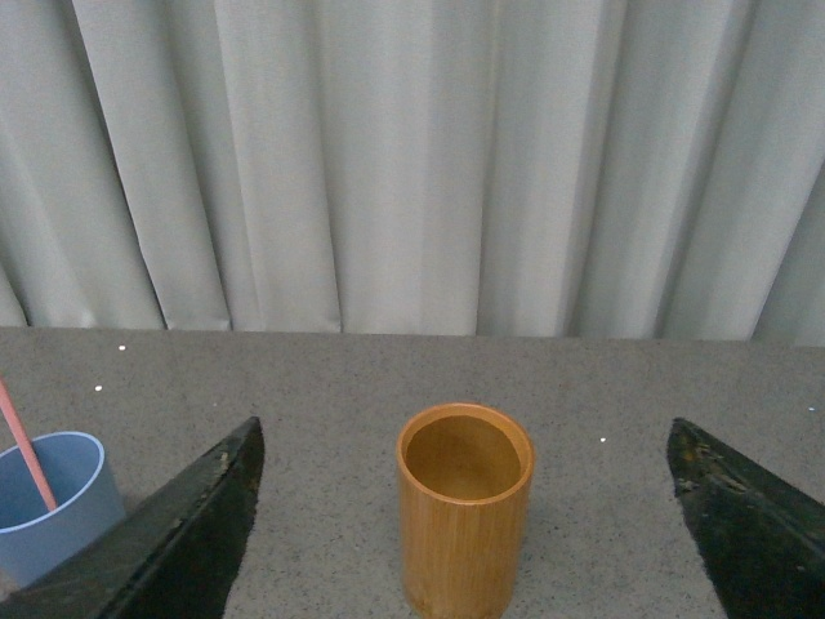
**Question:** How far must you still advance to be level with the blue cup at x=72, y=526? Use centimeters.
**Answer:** 12.7 centimeters.

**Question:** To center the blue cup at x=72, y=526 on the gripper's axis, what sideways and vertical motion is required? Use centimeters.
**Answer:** Left: 21.5 centimeters, down: 19.6 centimeters.

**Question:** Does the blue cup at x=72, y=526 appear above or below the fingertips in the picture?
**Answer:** Below.

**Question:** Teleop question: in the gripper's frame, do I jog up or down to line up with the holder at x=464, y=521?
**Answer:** Down.

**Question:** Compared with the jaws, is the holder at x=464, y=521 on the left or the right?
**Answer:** Right.

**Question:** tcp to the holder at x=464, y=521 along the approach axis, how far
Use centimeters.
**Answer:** 11.2 centimeters.

